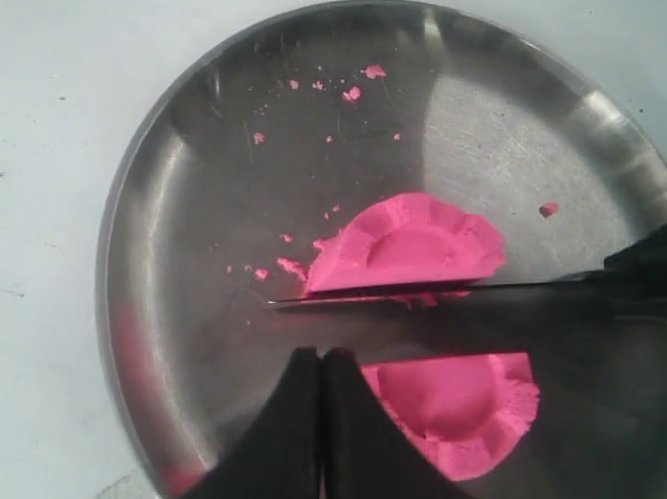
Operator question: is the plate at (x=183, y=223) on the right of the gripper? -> no
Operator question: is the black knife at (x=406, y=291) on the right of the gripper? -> yes
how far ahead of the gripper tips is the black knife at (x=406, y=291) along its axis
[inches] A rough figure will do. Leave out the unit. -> 4
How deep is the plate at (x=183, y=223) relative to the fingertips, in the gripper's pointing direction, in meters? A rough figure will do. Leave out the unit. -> 0.10
